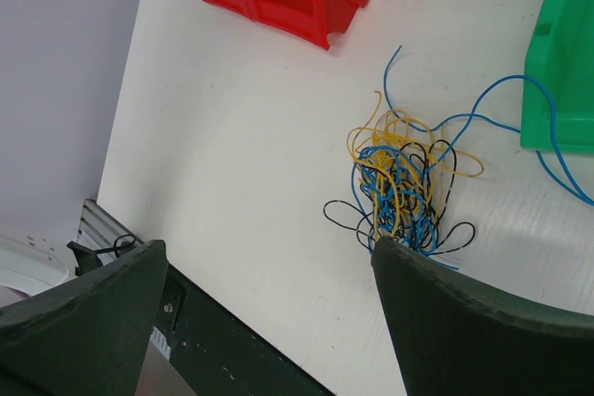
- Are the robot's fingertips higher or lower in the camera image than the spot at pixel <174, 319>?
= higher
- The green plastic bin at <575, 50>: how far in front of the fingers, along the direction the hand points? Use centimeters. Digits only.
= 15.4
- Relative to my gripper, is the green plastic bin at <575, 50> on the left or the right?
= right
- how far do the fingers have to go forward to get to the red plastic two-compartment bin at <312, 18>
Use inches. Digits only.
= 10.6
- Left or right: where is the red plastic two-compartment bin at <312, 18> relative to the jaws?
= right
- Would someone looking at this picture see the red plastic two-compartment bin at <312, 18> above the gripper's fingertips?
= yes
